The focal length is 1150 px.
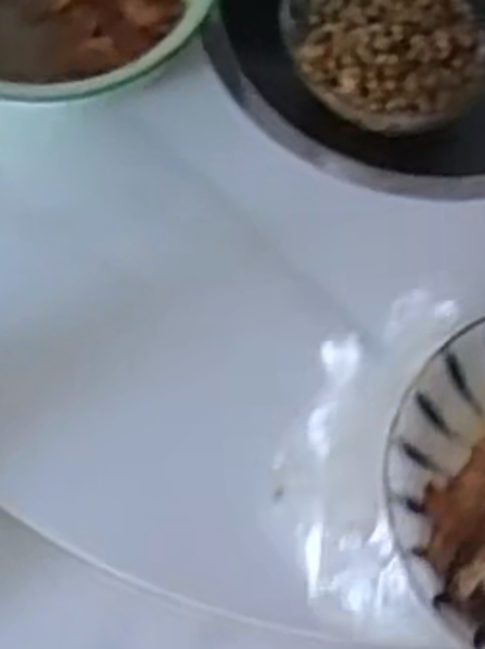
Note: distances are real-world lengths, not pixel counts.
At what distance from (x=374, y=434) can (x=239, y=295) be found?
0.379ft

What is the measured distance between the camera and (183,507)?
56.4 centimetres

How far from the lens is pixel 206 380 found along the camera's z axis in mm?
581

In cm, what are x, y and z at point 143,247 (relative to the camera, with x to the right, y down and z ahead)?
(-5.0, -3.9, 60.9)

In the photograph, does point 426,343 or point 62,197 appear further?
point 62,197

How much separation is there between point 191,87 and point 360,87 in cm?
9.8

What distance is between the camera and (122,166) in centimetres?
63.0

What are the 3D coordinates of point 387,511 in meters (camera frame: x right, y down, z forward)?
(0.062, 0.080, 0.485)

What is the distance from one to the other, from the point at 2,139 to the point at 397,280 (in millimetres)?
223

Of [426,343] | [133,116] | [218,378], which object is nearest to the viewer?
[426,343]

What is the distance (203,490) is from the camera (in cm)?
56.7

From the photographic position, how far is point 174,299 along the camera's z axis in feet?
1.952

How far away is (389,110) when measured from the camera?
0.606 meters

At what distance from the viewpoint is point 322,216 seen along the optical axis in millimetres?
618

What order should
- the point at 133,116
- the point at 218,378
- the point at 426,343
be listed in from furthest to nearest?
the point at 133,116 → the point at 218,378 → the point at 426,343

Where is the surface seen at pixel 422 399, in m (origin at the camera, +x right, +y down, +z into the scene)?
(0.081, 0.034, 0.514)

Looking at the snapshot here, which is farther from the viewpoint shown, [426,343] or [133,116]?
[133,116]

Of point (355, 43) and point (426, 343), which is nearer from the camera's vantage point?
point (426, 343)

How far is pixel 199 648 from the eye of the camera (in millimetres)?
539

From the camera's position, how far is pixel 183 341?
0.586 meters

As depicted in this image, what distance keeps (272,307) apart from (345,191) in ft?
0.276

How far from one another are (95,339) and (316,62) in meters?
0.182

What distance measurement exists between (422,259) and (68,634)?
0.868 ft
